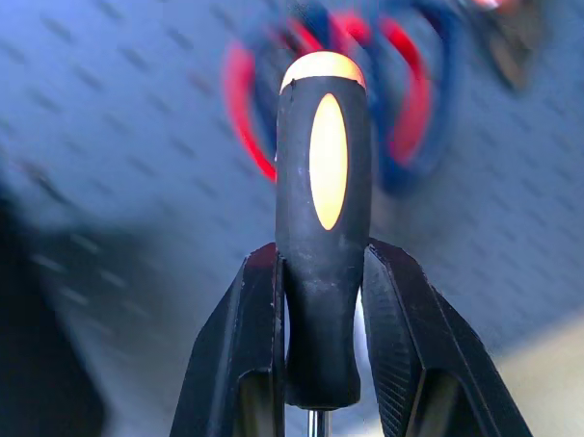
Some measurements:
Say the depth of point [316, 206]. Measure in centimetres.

9.0 cm

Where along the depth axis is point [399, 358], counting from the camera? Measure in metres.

0.068 m

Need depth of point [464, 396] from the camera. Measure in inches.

2.3 in

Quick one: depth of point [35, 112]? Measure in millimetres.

206 mm

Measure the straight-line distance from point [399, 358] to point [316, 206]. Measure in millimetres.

38 mm

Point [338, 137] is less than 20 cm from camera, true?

yes

